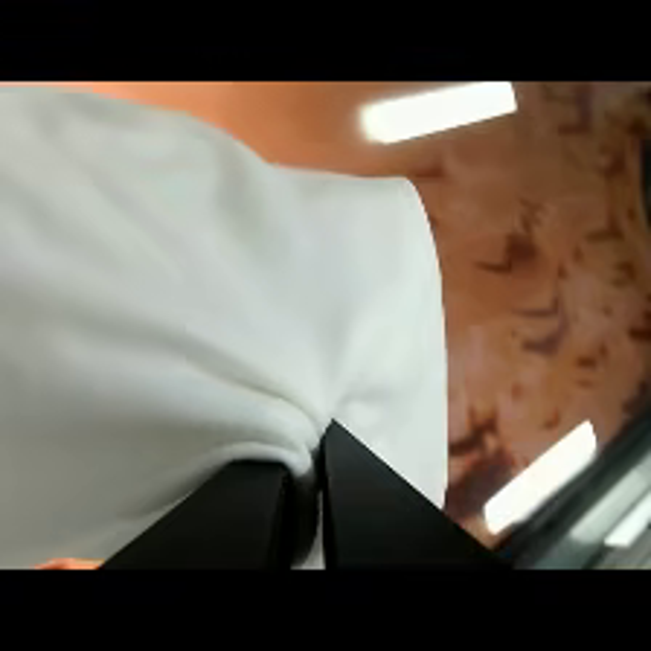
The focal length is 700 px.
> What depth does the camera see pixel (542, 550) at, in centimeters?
63.9cm
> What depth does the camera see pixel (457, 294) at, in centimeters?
56.6cm
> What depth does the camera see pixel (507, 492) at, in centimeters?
61.5cm
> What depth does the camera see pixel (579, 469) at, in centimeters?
69.2cm
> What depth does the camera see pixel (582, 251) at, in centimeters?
67.8cm
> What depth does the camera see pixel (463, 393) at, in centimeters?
57.4cm
